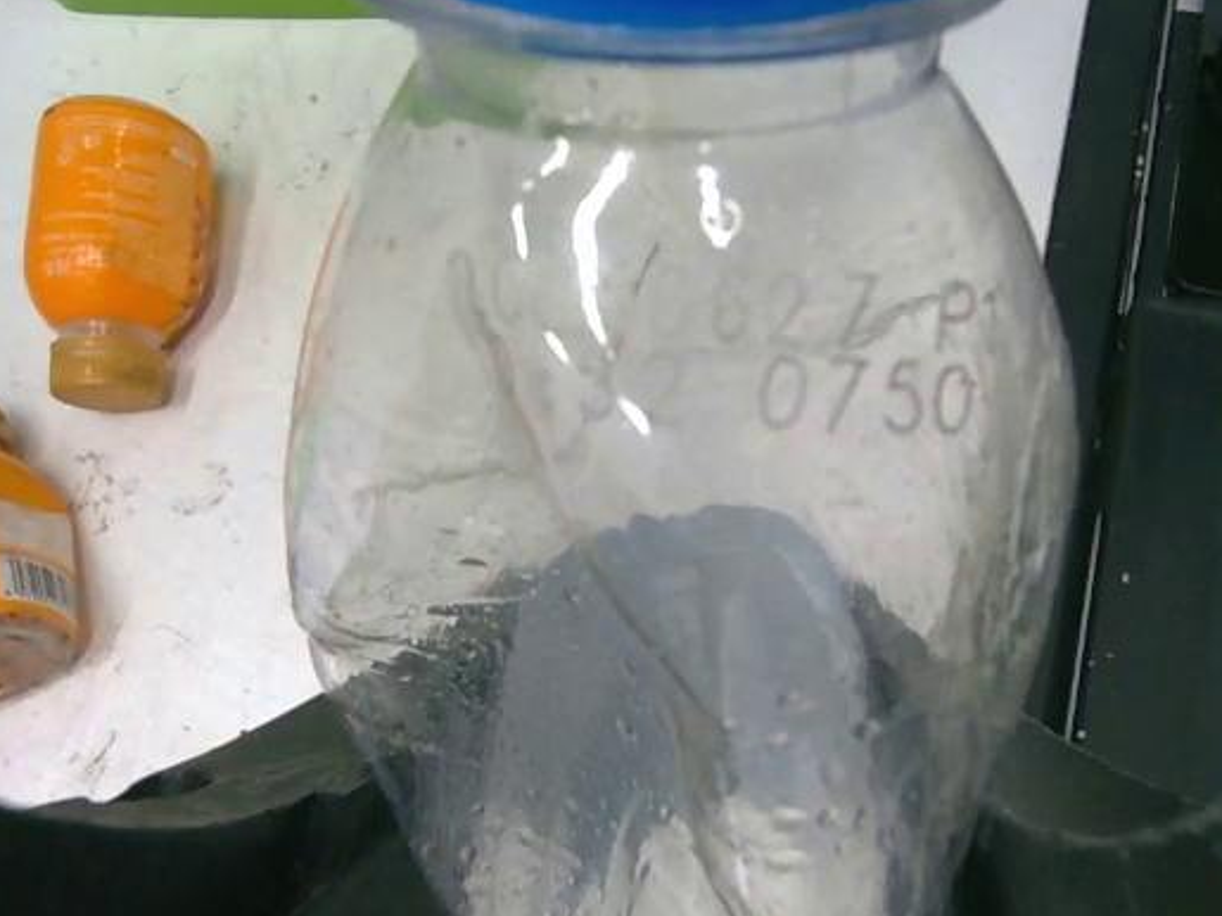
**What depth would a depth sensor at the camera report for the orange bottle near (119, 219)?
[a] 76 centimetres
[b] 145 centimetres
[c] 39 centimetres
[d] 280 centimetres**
c

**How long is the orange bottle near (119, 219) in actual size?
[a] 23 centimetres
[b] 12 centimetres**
b

